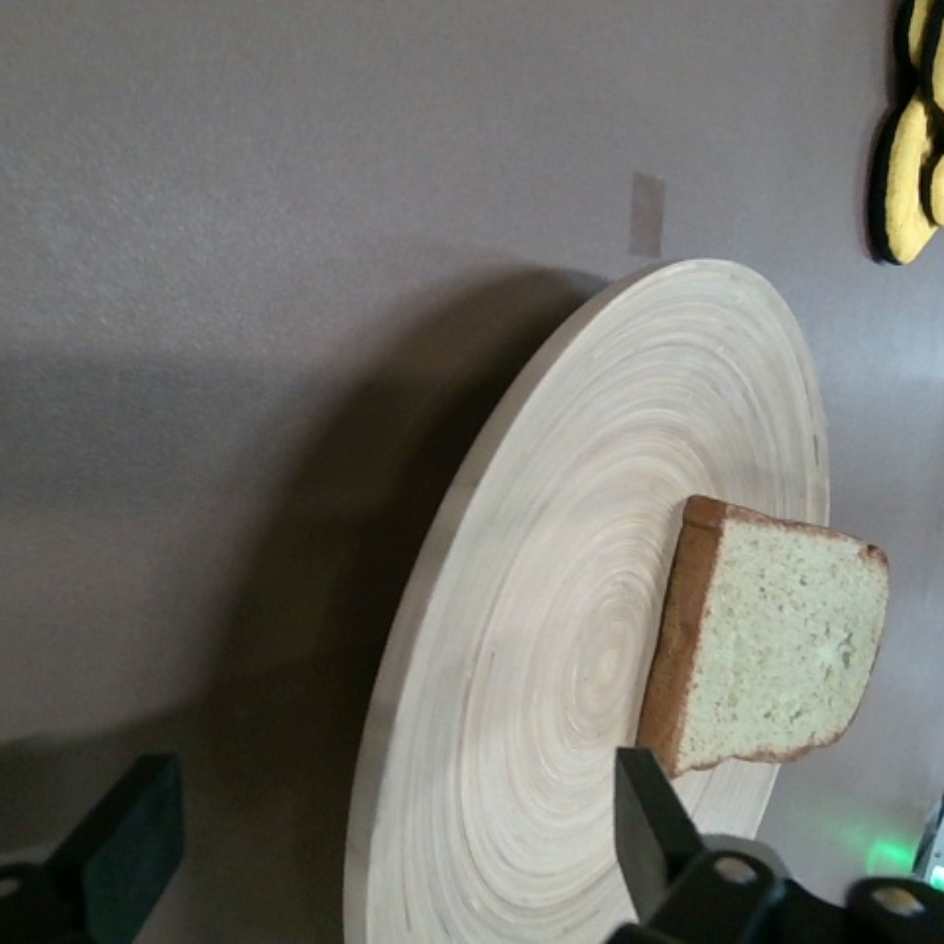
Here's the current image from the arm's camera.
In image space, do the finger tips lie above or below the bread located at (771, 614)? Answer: below
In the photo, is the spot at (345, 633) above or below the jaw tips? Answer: above
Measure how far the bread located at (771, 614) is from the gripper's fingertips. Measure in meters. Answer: 0.228 meters
